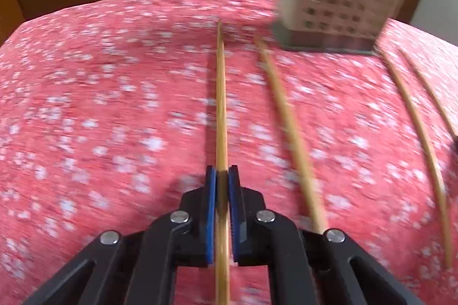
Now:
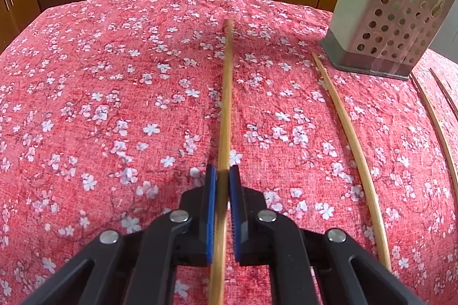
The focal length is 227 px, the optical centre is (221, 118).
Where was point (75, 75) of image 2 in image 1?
[38, 83]
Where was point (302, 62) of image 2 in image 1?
[243, 46]
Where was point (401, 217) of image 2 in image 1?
[352, 206]
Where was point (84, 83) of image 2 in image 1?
[44, 89]
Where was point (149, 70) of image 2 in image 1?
[96, 71]
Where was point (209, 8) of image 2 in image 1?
[160, 6]
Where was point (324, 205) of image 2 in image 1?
hidden
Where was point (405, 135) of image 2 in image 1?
[362, 113]
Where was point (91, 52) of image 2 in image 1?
[53, 61]
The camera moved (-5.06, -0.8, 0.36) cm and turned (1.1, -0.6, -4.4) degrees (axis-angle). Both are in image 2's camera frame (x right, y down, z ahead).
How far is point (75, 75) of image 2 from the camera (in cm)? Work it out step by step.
Match in image 1: (38, 83)
Lens distortion: too large to triangulate
Depth ~ 17.8 cm
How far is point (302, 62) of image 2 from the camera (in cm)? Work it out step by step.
Match in image 1: (243, 46)
Lens distortion: too large to triangulate
Depth ~ 21.2 cm
